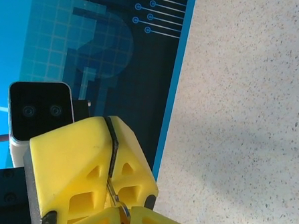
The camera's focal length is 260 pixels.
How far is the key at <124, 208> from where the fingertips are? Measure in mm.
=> 9 millimetres.
